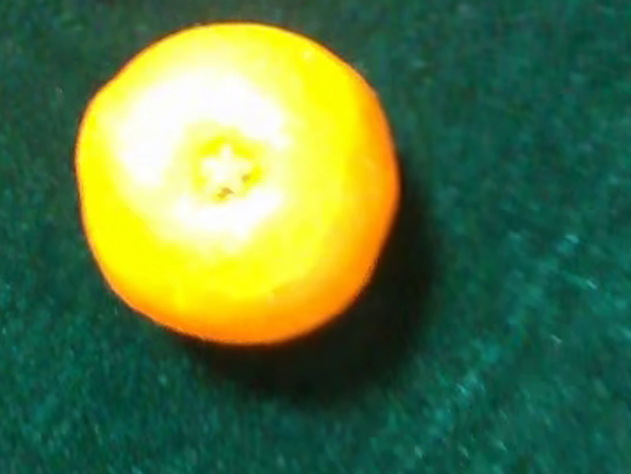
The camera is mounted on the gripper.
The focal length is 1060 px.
| pixel (303, 323) observed depth | 24.5 cm |
| depth reading for pixel (220, 221) | 23.1 cm |
| measured depth of pixel (149, 142) | 23.5 cm |
| pixel (305, 286) depth value | 23.7 cm |
| pixel (612, 9) z-depth | 28.9 cm |
| depth to pixel (548, 450) | 27.4 cm |
